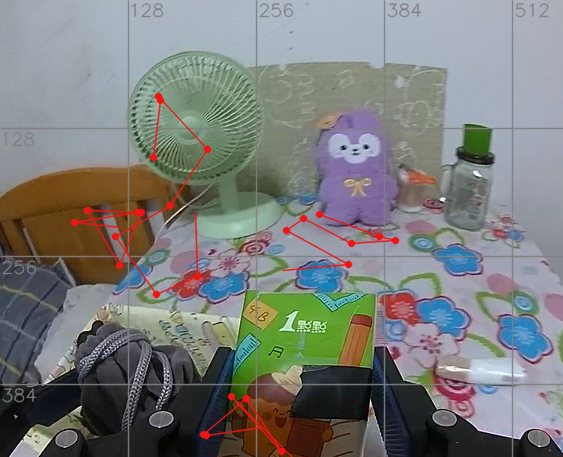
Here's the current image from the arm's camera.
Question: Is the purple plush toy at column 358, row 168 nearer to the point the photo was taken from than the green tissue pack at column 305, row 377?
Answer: nope

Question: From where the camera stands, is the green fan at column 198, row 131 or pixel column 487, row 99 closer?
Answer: green fan at column 198, row 131

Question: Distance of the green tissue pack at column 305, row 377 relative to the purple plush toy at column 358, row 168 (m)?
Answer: 0.498

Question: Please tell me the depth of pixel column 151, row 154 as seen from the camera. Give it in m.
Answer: 0.493

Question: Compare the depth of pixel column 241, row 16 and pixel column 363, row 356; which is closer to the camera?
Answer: pixel column 363, row 356

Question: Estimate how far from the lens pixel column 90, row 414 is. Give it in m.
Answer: 0.108

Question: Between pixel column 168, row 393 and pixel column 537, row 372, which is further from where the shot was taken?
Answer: pixel column 537, row 372

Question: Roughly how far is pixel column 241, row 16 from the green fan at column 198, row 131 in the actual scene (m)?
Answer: 0.309

